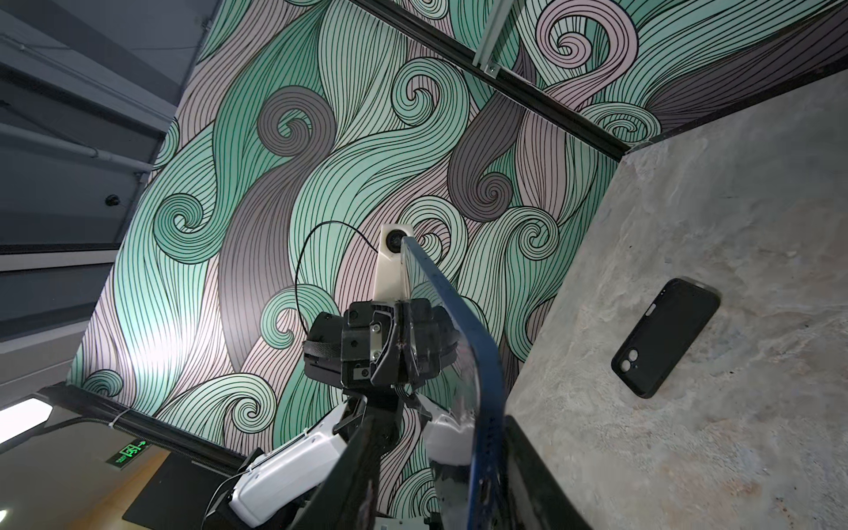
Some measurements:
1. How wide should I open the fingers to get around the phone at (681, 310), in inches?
Approximately 2.8 in
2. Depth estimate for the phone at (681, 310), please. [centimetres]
Approximately 39.0 cm
